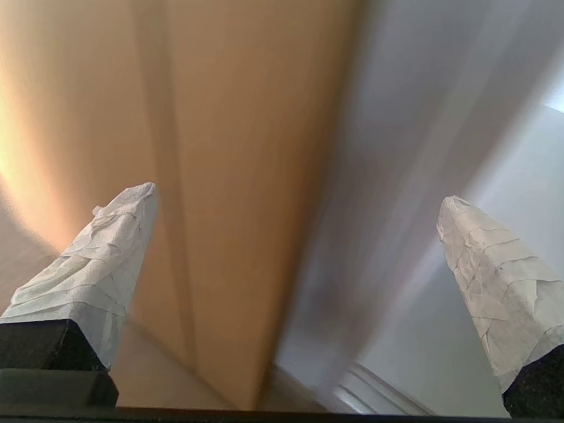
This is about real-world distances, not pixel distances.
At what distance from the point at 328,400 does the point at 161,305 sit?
38.1cm

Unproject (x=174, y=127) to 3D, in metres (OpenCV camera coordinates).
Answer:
(-0.096, -0.075, 0.341)

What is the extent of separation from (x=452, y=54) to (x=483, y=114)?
50mm

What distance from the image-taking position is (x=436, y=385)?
0.764m

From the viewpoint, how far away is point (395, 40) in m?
0.288

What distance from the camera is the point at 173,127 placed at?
0.342 meters

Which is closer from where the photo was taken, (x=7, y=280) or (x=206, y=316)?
(x=206, y=316)

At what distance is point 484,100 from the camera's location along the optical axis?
0.282 metres

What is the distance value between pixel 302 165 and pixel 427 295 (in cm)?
72.9

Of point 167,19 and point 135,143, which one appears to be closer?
point 167,19

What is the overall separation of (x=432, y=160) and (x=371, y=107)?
0.068m

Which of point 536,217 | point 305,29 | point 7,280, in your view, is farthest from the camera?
point 7,280

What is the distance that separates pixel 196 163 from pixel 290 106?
13.1 cm

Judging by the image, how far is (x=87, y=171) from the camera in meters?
0.494

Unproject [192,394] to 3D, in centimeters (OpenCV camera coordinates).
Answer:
(-18.6, 37.9, 77.8)

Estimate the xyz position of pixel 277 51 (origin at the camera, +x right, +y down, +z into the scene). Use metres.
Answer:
(-0.003, -0.100, 0.240)

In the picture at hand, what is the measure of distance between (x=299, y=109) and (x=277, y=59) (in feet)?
0.113

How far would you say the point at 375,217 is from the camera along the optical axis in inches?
15.58

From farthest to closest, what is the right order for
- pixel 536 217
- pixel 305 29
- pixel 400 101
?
pixel 536 217, pixel 400 101, pixel 305 29

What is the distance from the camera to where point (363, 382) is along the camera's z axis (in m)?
0.749

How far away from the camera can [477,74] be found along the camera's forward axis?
10.79 inches

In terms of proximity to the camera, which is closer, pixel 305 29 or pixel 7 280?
pixel 305 29

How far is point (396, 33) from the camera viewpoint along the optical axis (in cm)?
28.5
